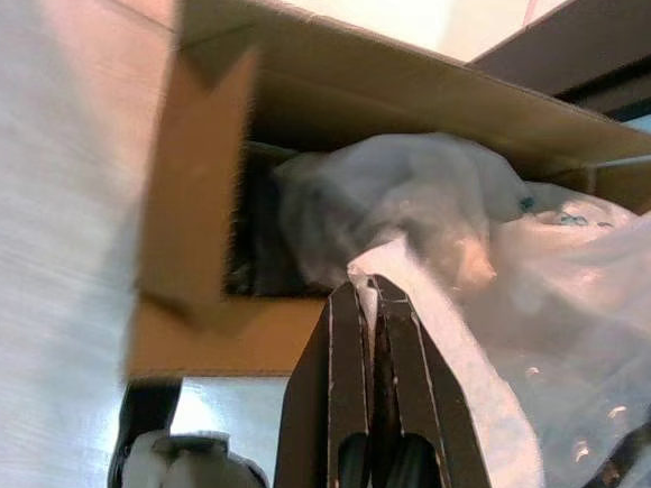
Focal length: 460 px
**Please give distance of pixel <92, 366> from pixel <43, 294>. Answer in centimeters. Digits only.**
10.9

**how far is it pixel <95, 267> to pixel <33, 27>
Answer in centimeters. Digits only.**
31.6

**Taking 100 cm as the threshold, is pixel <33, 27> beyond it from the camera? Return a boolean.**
false

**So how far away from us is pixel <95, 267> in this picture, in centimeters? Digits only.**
59.1

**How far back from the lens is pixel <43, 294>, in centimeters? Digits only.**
56.9

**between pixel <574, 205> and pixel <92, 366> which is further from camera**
pixel <92, 366>

